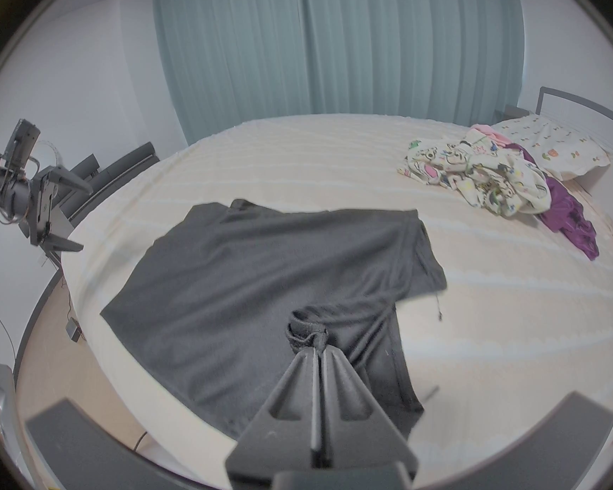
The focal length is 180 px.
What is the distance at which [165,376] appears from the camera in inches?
3.64

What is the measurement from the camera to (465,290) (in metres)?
0.13

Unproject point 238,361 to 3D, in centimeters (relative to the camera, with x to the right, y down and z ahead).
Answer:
(-4.4, 7.4, 10.1)

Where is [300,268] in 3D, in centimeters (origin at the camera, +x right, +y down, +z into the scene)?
(-0.5, 1.7, 13.5)

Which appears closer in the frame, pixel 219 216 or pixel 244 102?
pixel 219 216

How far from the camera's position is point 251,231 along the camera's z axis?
0.17 meters

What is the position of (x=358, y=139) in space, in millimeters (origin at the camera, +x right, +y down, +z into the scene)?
(151, -315, 492)

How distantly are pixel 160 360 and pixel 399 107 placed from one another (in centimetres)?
170.4

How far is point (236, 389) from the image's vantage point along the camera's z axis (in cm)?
8.9

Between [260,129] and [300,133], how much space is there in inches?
13.86

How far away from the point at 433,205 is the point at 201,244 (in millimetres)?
299

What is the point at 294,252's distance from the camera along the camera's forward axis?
15.0cm

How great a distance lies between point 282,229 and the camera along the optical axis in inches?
6.64

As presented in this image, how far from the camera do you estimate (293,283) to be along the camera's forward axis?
0.13 m

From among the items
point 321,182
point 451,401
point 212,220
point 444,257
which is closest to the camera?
point 451,401

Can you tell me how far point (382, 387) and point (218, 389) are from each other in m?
0.10

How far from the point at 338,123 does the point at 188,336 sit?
0.90 meters

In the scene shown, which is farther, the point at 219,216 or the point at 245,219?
the point at 219,216

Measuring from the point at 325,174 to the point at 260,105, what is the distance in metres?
1.66

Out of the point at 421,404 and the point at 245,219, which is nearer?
the point at 421,404

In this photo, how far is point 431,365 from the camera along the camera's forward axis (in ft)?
0.32

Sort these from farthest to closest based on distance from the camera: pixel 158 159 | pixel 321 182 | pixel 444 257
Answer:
pixel 158 159
pixel 321 182
pixel 444 257

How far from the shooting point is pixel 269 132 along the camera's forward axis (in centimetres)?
73.3
